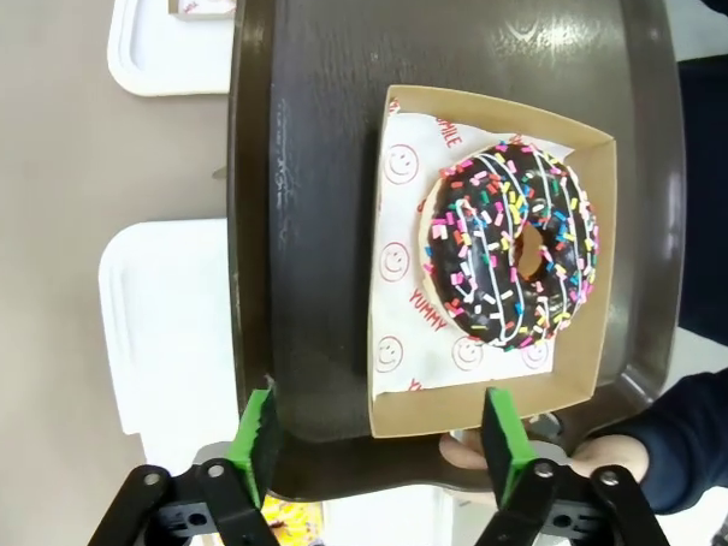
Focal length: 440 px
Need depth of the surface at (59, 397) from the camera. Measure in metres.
Around 0.326 m
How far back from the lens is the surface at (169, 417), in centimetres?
Around 35.7 cm
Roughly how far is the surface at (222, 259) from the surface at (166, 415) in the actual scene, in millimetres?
Around 154 mm
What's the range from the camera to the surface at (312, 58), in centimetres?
Around 18.2 cm
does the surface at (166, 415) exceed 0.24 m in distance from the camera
Yes
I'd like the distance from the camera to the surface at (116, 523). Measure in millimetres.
Around 76 mm
